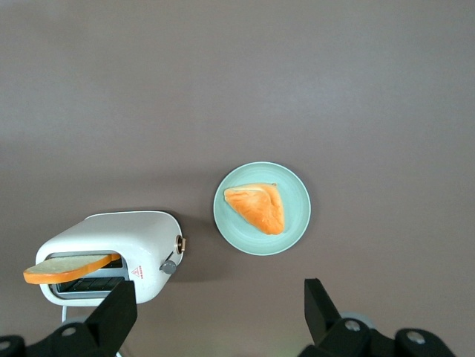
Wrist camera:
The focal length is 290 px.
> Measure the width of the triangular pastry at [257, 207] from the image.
0.093 m.
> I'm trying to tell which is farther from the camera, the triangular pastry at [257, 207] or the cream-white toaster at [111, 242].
The triangular pastry.
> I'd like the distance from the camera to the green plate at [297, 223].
0.601 m.
